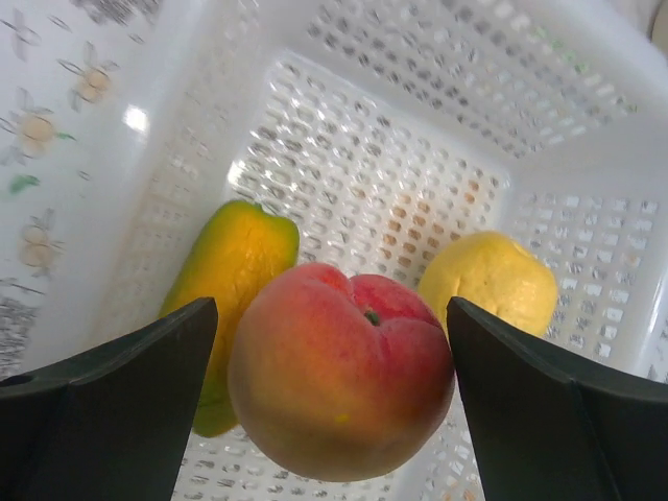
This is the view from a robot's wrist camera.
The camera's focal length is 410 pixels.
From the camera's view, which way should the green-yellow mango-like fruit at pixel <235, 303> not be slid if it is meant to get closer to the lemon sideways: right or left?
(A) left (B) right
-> A
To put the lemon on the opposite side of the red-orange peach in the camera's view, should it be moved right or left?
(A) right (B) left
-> B
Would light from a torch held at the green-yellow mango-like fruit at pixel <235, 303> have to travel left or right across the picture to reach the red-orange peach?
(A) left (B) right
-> B
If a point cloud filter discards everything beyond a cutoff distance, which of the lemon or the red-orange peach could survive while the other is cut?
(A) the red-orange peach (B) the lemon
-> A
